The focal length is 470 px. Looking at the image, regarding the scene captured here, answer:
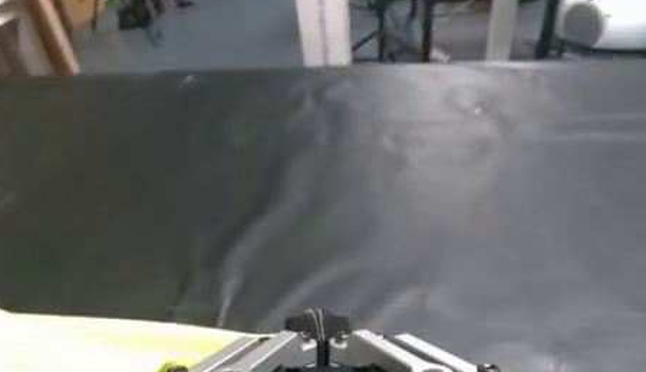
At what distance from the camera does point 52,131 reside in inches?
16.89

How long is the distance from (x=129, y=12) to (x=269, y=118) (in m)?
3.65

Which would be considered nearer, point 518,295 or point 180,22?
point 518,295

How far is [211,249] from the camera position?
0.28m

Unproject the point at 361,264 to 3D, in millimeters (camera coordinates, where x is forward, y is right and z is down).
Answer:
(267, 21, 45)

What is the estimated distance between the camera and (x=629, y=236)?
0.27 m

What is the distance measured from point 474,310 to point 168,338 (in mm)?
153

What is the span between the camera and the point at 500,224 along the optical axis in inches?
11.28

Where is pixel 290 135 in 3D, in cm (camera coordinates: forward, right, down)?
(38.8, -2.7, -4.0)

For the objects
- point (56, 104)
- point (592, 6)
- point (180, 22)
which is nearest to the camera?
point (56, 104)

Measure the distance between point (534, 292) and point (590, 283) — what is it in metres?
0.03

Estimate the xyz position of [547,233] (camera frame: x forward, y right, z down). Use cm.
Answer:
(27.7, 12.8, 2.8)

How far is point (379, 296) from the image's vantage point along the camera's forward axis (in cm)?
24.8

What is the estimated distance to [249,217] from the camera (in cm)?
30.7

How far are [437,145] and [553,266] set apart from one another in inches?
5.19

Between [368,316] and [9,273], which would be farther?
[9,273]

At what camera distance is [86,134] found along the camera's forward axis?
41.8cm

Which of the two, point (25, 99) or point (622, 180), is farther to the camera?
point (25, 99)

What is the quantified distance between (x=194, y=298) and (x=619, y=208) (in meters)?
0.25

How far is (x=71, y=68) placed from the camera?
43.25 inches

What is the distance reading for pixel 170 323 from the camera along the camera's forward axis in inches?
9.13

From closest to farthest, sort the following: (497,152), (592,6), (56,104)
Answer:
1. (497,152)
2. (56,104)
3. (592,6)

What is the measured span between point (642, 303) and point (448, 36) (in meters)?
2.75
